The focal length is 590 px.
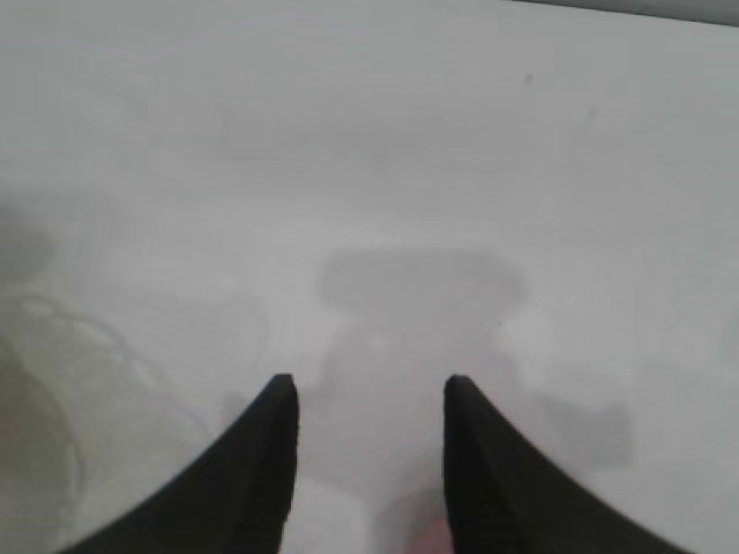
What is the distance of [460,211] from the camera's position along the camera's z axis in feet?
0.879

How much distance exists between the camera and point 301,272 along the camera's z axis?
0.267m

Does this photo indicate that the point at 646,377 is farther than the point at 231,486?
Yes

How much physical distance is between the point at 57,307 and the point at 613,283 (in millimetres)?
250

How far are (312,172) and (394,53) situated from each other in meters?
0.076

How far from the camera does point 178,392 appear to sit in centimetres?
26.3

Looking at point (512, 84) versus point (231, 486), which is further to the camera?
point (512, 84)

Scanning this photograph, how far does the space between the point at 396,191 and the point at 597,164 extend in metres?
0.092

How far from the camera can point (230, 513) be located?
0.073m

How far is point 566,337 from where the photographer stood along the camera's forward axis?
10.03 inches

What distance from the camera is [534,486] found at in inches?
3.19

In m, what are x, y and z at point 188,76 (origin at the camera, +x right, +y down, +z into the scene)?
(-0.090, -0.092, 0.292)

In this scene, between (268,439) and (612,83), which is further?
(612,83)

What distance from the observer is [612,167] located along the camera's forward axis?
271 mm

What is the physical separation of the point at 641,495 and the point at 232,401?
0.569 feet

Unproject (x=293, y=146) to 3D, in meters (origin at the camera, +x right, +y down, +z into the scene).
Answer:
(-0.037, -0.056, 0.278)

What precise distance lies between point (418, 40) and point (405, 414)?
0.600 ft

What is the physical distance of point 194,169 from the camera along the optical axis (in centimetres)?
27.9

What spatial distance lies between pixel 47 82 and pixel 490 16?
224mm

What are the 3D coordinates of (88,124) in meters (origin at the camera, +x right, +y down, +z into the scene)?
(-0.138, -0.068, 0.289)

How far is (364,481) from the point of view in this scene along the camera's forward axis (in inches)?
9.80
